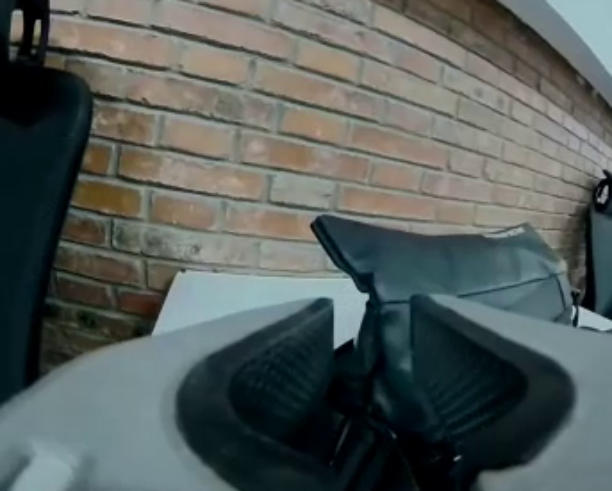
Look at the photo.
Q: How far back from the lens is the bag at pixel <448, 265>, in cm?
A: 16.2 cm
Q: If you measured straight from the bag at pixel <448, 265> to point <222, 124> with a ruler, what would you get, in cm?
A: 37.6 cm
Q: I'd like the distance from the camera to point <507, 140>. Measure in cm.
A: 50.9 cm
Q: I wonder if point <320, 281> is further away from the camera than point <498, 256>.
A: yes
